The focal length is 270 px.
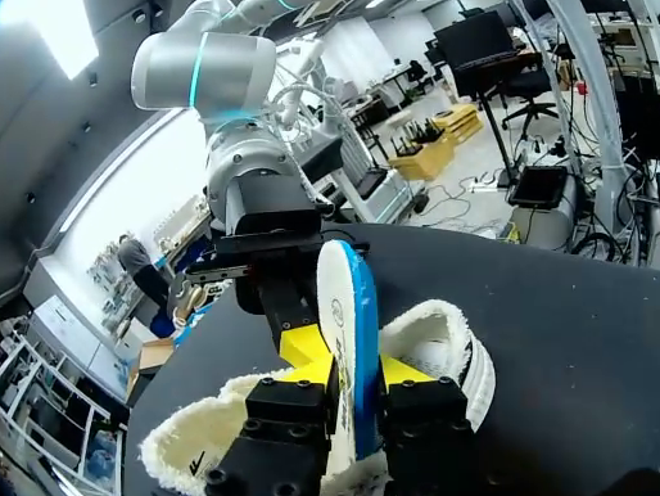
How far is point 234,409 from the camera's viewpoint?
0.103m

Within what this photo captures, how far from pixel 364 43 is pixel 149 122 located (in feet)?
15.271

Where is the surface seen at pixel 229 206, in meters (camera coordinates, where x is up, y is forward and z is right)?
(0.034, 0.208, -0.082)

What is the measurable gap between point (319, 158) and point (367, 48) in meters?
5.487

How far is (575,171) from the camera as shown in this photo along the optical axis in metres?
0.678

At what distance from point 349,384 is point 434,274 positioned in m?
0.168

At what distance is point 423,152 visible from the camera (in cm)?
195.0

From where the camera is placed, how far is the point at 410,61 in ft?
16.410

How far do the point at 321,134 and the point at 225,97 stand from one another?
167.6 cm

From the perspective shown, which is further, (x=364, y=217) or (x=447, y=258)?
(x=364, y=217)

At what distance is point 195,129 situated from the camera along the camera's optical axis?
12.825 ft

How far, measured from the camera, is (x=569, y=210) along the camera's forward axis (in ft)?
2.106

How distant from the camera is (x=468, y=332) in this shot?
0.396 ft

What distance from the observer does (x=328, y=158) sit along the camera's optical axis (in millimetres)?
1288

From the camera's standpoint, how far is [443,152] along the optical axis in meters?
2.036

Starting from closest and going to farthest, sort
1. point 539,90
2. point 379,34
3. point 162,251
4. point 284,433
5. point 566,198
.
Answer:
point 284,433
point 566,198
point 539,90
point 162,251
point 379,34

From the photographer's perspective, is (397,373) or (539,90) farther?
(539,90)

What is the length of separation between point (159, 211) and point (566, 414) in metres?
4.891

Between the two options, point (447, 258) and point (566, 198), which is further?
point (566, 198)

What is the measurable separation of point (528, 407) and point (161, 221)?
486.0 centimetres

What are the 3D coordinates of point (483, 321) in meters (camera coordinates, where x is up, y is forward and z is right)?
(-0.052, 0.164, 0.107)

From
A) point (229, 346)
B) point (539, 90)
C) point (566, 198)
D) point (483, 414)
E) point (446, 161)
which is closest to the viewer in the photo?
point (483, 414)

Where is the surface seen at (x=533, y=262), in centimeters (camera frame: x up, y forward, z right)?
(-1.0, 16.7, 15.7)
